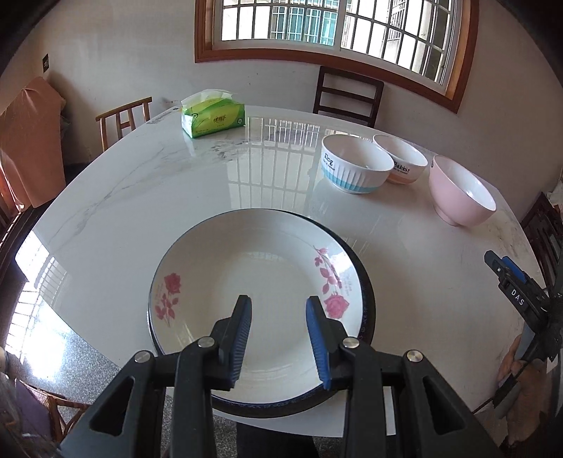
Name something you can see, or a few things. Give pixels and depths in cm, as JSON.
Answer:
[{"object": "marble table", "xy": [140, 197], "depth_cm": 27.4}, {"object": "green tissue pack", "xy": [212, 117], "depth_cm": 38.0}]

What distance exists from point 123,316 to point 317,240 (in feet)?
0.680

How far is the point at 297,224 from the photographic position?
20.3 centimetres

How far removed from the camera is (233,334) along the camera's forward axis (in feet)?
0.273

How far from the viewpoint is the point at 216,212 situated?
26.1cm

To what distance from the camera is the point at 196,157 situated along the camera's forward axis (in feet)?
1.134

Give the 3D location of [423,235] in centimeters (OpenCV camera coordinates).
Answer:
(21.4, -1.2, 26.5)

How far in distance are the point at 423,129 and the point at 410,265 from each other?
1.155 metres

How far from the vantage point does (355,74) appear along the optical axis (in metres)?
0.768

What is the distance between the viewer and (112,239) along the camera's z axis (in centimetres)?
22.2

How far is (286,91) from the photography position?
3.025 feet

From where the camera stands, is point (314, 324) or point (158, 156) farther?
point (158, 156)

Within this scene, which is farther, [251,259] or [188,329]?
[251,259]

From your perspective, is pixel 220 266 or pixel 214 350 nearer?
pixel 214 350

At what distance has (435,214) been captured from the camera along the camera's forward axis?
0.303m

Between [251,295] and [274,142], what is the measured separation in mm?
325

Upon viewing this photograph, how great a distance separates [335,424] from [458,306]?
20.5cm

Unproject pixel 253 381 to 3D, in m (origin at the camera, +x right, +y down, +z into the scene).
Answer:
(-0.017, 0.096, 0.129)
